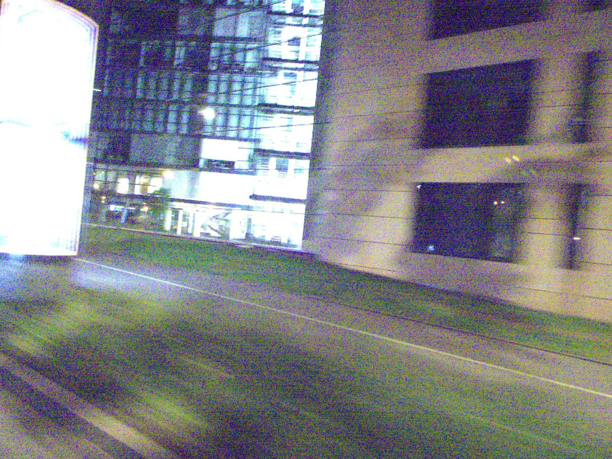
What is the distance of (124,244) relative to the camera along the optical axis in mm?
12732

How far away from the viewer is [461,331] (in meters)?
6.89

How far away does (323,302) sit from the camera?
803 centimetres

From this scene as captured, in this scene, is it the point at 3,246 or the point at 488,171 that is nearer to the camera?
the point at 3,246

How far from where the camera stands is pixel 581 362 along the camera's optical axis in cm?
590

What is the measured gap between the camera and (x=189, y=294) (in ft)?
24.1

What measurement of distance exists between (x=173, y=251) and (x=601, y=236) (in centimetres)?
1199

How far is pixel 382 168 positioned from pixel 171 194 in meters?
32.6

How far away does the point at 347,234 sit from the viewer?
13627 millimetres

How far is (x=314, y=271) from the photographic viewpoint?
33.2ft

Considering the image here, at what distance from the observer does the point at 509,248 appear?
1137cm

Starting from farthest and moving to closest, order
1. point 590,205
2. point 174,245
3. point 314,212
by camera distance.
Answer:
point 314,212
point 174,245
point 590,205

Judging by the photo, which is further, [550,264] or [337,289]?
[550,264]

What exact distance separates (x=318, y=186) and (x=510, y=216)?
777cm

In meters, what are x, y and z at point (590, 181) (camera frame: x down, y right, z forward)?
(-1.21, 7.49, 10.45)

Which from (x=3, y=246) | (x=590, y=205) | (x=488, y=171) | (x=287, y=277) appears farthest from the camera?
(x=488, y=171)

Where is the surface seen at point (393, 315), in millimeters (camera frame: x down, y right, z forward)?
(1644, 1722, 7548)

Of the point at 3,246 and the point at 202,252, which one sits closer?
the point at 3,246

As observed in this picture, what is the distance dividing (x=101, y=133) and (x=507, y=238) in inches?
1716

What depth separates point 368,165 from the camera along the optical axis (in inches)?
530

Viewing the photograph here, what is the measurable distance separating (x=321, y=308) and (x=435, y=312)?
231 centimetres

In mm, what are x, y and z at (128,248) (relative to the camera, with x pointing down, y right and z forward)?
(609, -5847, 12122)

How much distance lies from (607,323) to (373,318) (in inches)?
224
